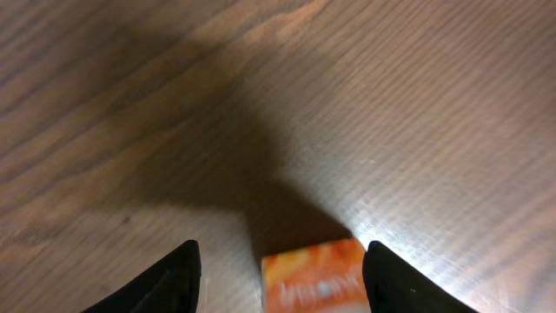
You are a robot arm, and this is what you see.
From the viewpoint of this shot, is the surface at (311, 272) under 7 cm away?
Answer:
no
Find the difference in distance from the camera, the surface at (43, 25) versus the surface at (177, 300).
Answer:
5.5 cm
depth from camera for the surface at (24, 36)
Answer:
13.7 cm
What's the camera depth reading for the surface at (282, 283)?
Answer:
12.8 cm
